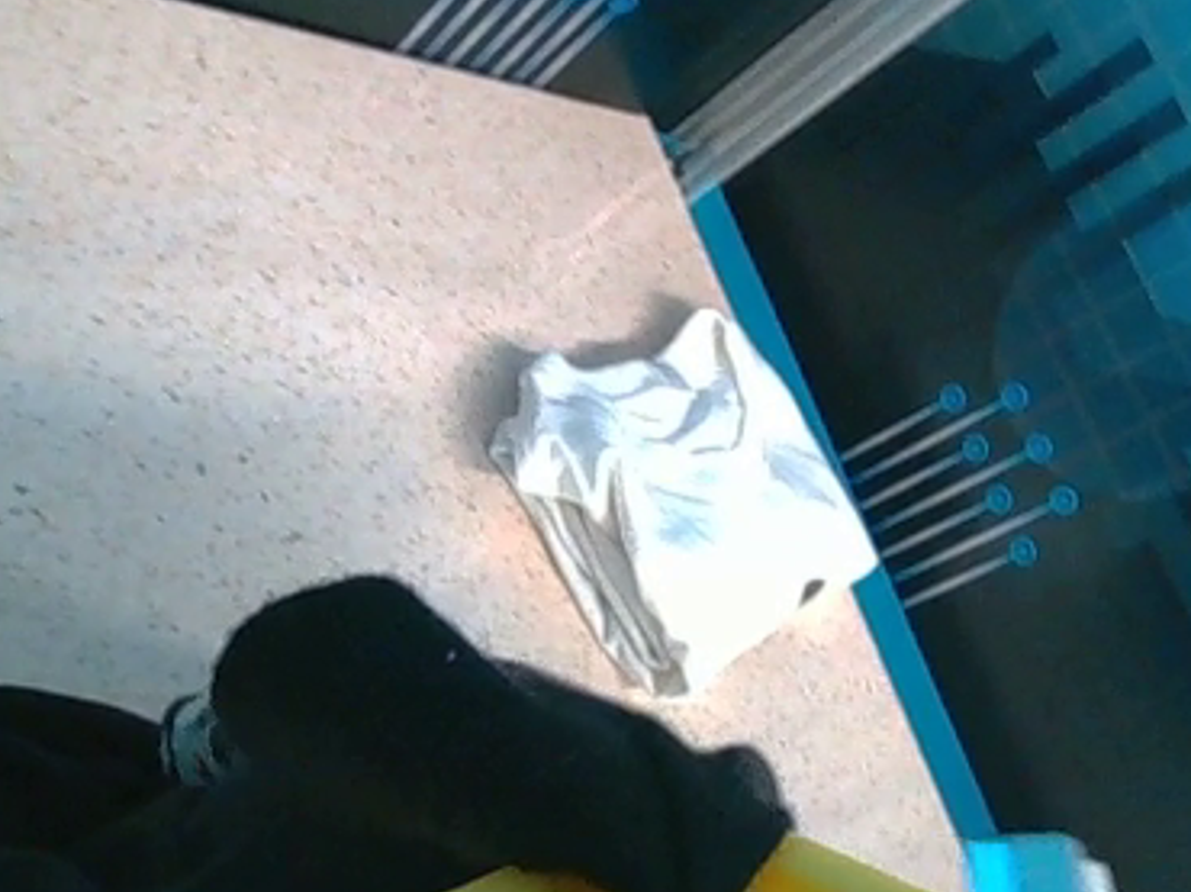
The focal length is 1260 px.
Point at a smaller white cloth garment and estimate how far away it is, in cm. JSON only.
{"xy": [690, 507], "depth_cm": 64.0}
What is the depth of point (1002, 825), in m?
0.81
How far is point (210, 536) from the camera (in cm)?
48.8
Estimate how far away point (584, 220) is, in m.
0.78
